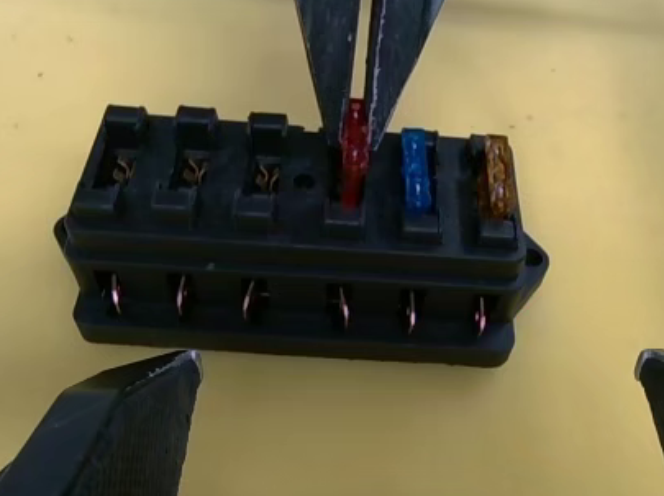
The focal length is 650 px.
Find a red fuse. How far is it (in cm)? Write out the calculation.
Location: (353, 133)
Edge pixels: (355, 100), (355, 207)
Size in pixels = 207 - 100 = 107 px
Physical size ≈ 2.1 cm
Depth = focal length × physical size / size in pixels = 650 × 2.1 / 107 = 12.8 cm
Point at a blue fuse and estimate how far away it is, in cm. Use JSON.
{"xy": [415, 149], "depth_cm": 14.1}
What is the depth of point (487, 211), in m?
0.134
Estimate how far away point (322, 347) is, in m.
0.144
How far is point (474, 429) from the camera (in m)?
0.142
